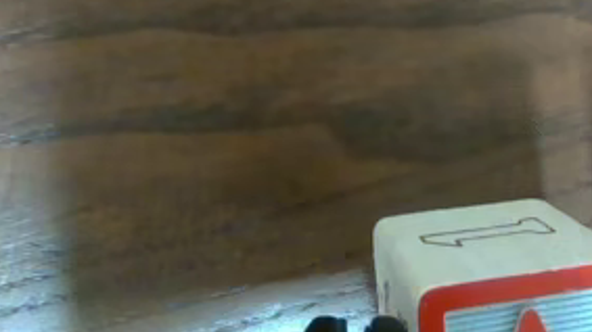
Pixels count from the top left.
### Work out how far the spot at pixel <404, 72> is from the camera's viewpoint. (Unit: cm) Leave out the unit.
10.6

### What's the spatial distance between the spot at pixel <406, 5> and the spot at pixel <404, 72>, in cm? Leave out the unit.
1.0

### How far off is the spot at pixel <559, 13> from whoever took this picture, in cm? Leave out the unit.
10.6

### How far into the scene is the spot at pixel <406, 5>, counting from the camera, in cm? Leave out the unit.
10.4

